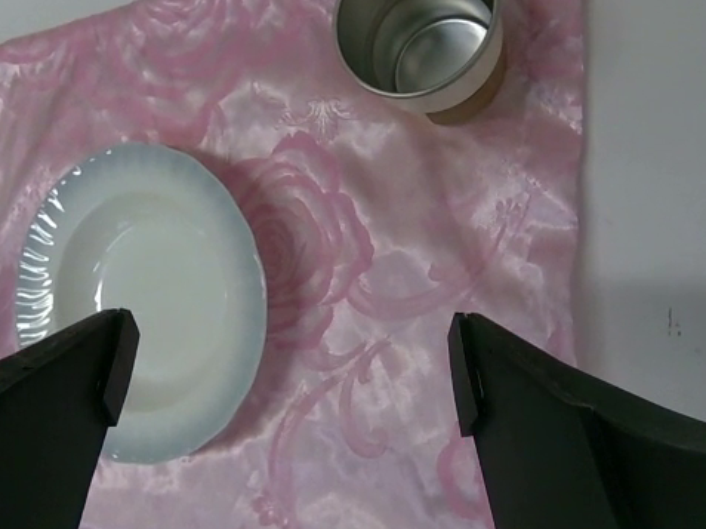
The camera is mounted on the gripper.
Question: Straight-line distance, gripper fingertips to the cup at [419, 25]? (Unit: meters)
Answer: 0.230

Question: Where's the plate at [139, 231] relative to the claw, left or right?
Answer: left

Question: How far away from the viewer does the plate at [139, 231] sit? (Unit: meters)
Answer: 0.410

